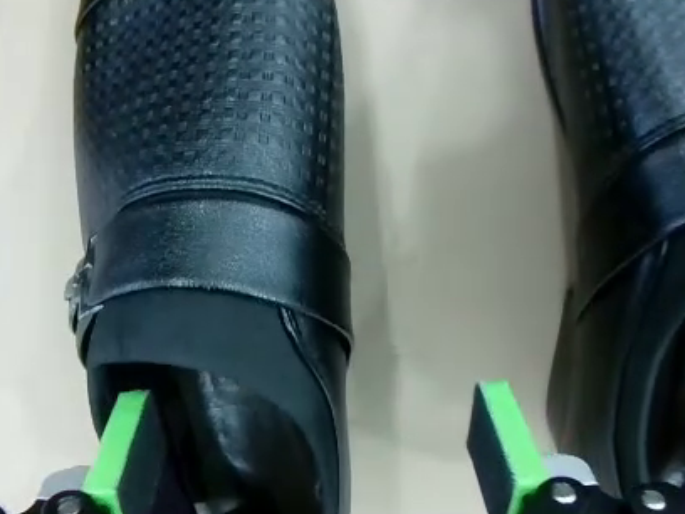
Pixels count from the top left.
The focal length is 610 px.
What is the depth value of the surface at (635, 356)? About 141 mm from the camera.
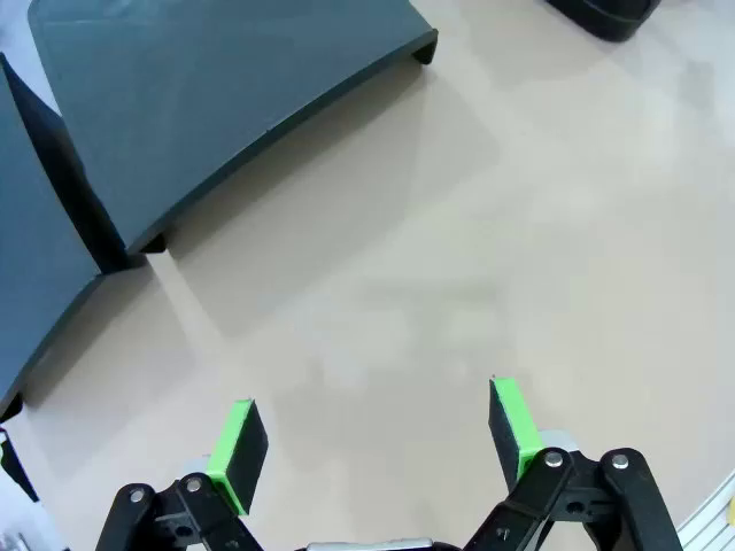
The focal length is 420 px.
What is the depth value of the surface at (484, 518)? About 228 mm from the camera.
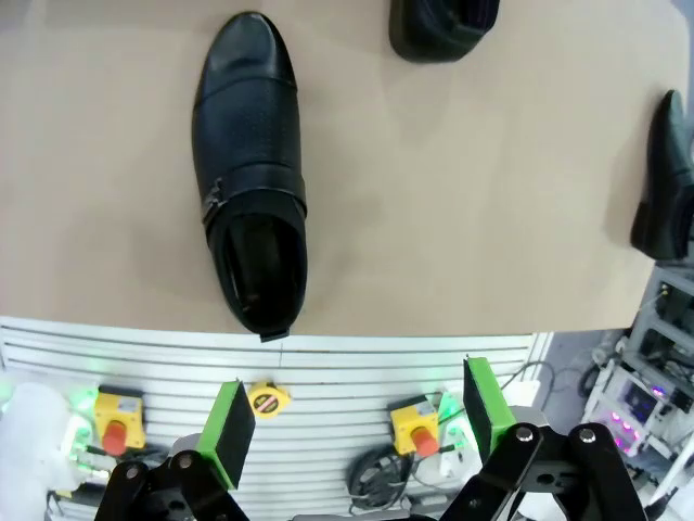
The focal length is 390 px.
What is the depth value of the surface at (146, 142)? About 311 mm from the camera.
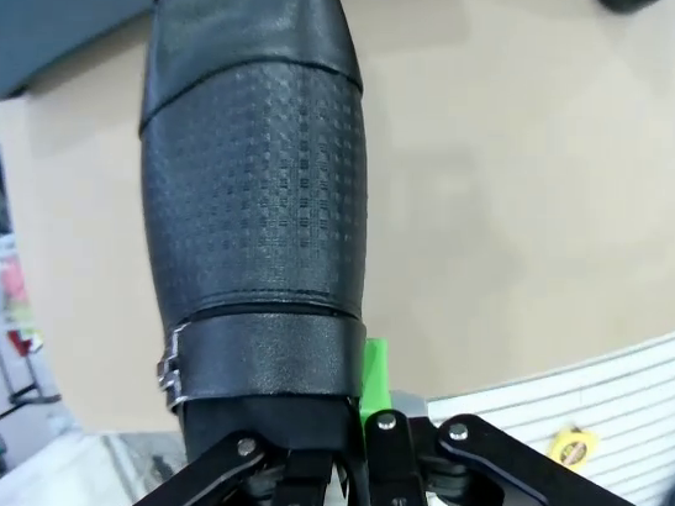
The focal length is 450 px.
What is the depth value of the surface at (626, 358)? About 478 mm from the camera.
